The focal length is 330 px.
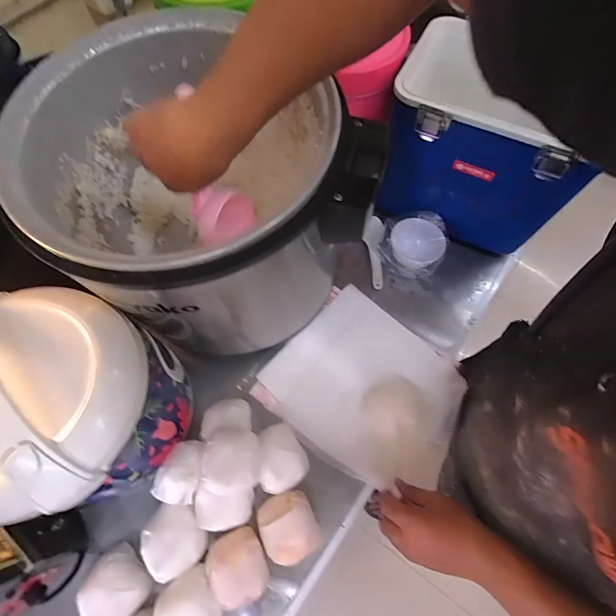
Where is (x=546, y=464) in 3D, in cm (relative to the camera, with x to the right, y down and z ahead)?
(21.0, 13.8, 27.7)

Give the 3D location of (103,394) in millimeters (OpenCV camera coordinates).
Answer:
(-218, 93, 356)

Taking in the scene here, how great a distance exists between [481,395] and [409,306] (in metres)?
0.23

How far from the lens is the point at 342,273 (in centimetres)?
62.5

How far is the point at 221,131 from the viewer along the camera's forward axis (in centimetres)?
30.4

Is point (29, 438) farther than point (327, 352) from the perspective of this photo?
No

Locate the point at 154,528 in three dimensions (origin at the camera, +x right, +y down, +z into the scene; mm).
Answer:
(-205, 296, 437)

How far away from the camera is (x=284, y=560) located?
1.417 feet

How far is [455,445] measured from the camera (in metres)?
0.49

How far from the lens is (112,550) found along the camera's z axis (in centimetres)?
44.6

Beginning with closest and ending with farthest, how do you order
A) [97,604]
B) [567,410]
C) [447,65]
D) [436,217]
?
[567,410], [97,604], [447,65], [436,217]

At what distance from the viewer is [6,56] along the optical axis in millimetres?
393

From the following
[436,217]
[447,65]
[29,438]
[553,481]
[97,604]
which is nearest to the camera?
[553,481]

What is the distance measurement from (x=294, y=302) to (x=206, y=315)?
0.15 meters

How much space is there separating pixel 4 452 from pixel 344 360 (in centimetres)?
43.2

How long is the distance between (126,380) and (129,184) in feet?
1.06

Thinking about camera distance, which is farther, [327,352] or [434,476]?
[327,352]

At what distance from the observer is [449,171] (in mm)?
544

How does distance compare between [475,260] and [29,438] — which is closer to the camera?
[29,438]

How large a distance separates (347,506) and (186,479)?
241 mm

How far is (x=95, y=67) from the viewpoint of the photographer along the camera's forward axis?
41.8cm

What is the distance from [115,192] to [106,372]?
0.960 feet

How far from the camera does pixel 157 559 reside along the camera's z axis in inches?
16.52
